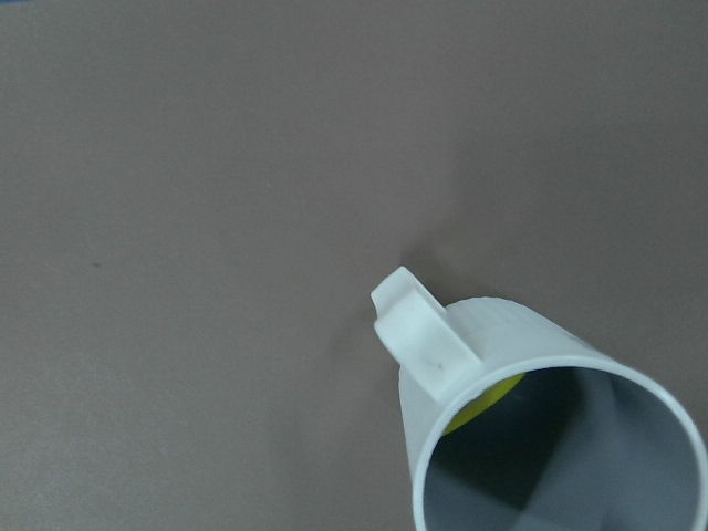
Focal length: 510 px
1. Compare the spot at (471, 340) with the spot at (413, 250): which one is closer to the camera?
The spot at (471, 340) is the nearer one.
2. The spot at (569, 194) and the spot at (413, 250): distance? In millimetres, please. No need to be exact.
Looks like 73 millimetres.
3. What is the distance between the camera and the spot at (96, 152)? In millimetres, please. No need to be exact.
Its depth is about 226 millimetres.
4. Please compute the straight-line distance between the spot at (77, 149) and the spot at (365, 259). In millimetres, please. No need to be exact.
It's about 136 millimetres.
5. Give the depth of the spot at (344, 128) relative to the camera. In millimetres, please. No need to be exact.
Close to 224 millimetres.
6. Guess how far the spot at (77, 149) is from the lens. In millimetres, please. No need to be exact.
The spot at (77, 149) sits about 226 millimetres away.
